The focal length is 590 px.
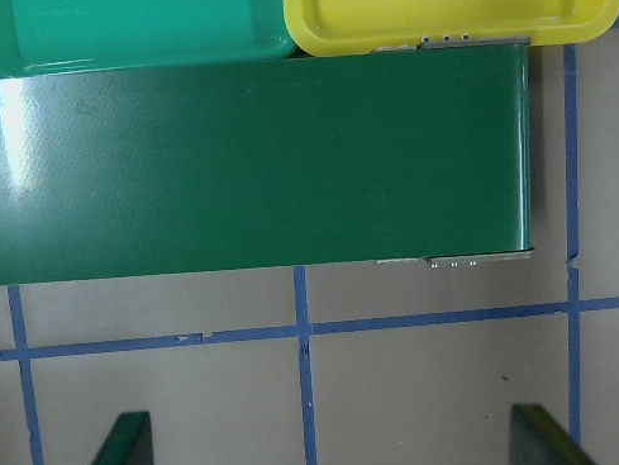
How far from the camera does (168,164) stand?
41.7 cm

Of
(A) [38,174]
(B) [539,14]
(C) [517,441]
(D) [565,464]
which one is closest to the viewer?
(D) [565,464]

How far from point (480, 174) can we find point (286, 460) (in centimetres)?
30.7

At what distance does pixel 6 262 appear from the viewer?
42.1 centimetres

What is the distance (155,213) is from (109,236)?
0.037m

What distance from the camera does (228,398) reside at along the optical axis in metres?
0.527

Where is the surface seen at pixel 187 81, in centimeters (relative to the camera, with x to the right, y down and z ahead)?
(-8.6, -10.6, 40.8)

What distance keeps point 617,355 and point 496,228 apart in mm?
205

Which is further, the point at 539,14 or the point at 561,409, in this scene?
the point at 561,409

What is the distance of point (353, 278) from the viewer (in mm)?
514

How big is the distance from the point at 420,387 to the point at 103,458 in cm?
44.6

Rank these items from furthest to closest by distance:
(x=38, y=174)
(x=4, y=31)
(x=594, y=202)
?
(x=594, y=202), (x=4, y=31), (x=38, y=174)

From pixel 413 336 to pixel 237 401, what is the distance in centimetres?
16.6

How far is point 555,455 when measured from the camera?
0.125 meters

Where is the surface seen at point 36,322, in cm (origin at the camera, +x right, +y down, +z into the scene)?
(-23.7, 7.8, 50.5)

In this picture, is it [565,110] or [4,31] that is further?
[565,110]

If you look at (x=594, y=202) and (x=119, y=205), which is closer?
(x=119, y=205)

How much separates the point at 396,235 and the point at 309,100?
0.116m

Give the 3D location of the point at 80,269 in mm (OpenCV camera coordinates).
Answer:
(-167, 27, 424)

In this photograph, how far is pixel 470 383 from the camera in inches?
21.15

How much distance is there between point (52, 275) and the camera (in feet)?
1.390

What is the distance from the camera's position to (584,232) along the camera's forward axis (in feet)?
1.703

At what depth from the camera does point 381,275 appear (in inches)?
20.28
